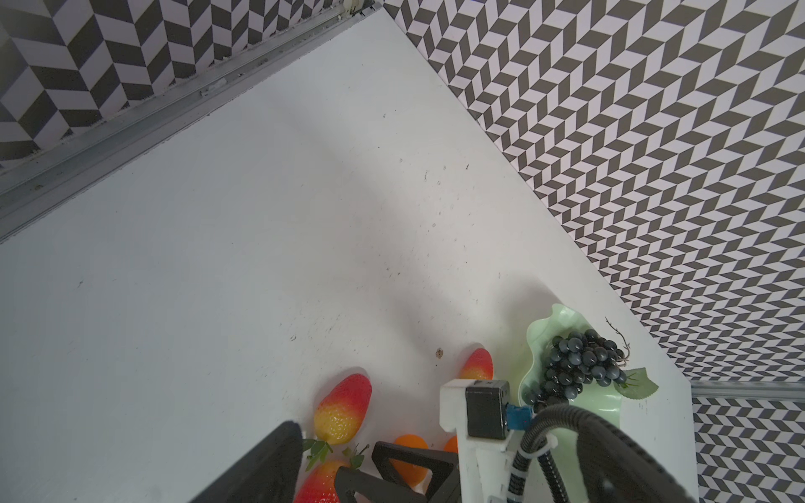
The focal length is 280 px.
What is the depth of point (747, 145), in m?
0.39
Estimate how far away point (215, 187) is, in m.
0.26
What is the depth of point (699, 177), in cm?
44.3
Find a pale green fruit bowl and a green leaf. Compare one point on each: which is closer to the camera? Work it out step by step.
Pale green fruit bowl: pixel (599, 399), depth ~ 41.8 cm
Green leaf: pixel (641, 388), depth ~ 37.6 cm
Compare the depths: 37.6 < 41.8
Closer: green leaf
